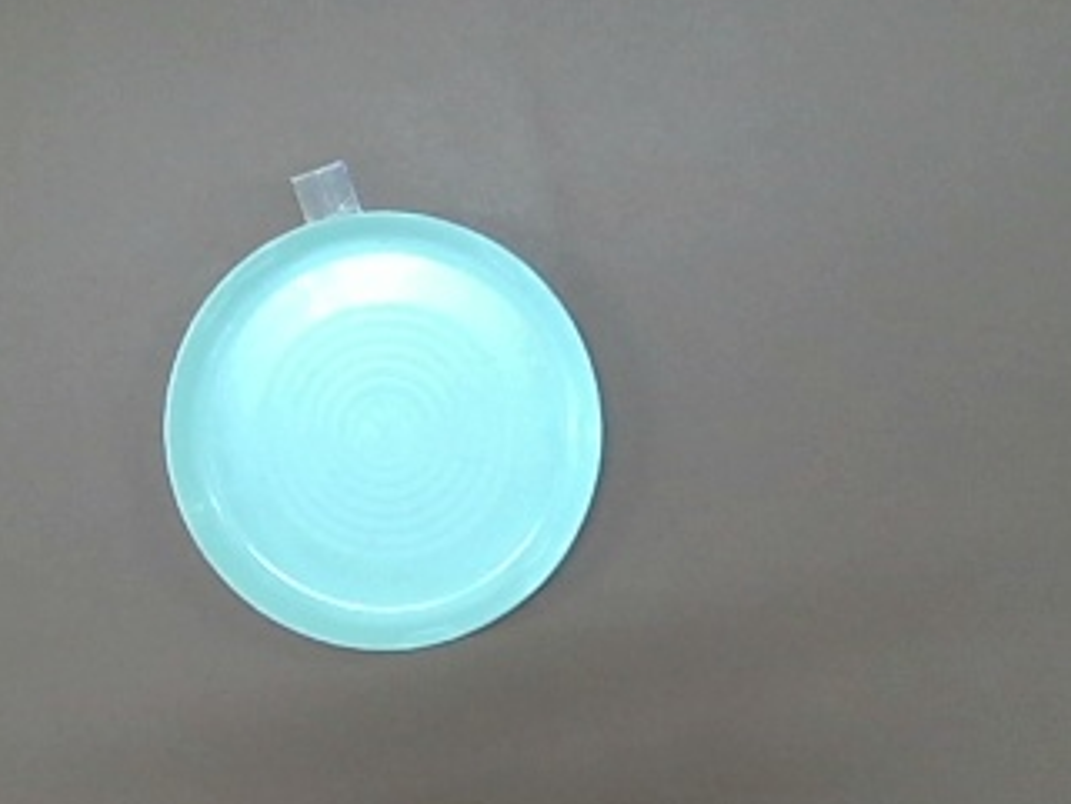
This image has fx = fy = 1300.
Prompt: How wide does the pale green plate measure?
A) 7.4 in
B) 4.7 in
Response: A) 7.4 in

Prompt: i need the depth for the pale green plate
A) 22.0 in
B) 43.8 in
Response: A) 22.0 in

